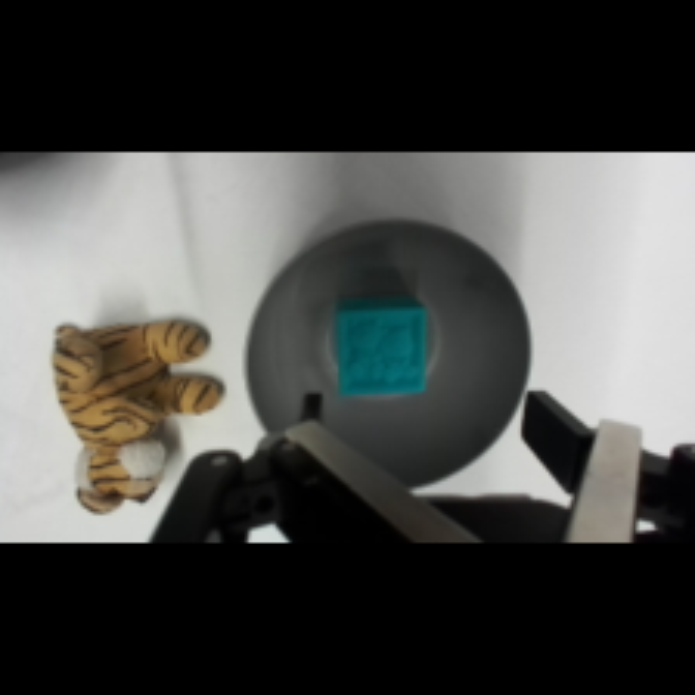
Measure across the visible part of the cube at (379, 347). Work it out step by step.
Physical size ≈ 5.5 cm
Edges: (336, 347), (426, 347)
Apparent size = 426 - 336 = 90 px
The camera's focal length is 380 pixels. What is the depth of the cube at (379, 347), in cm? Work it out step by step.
Depth = focal length × physical size / apparent size = 380 × 5.5 / 90 = 23.2 cm
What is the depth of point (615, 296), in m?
0.28
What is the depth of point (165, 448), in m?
0.30
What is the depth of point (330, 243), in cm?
21.1
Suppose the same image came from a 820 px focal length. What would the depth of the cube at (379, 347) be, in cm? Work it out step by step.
Depth = focal length × physical size / apparent size = 820 × 5.5 / 90 = 50.1 cm
